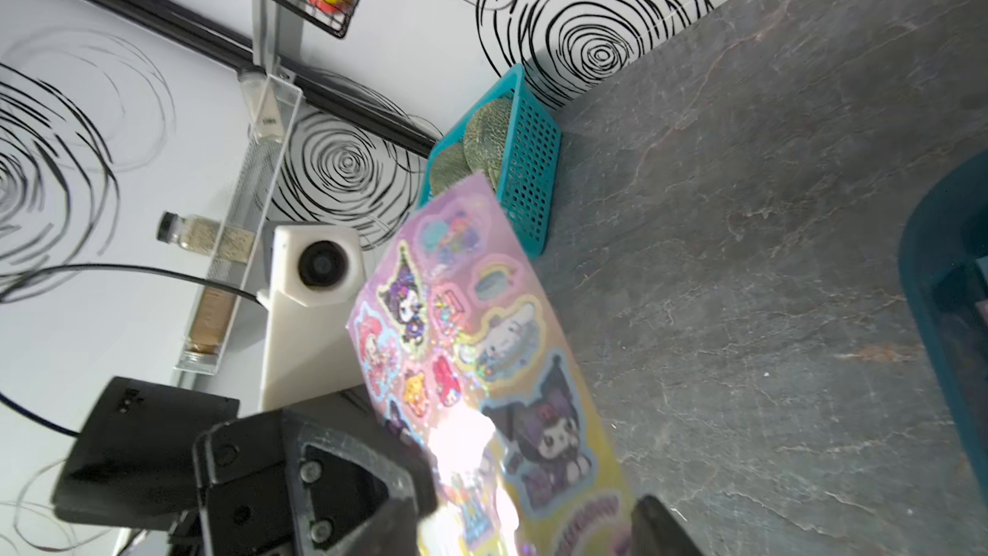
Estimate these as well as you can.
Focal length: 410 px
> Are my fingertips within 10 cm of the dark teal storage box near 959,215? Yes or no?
No
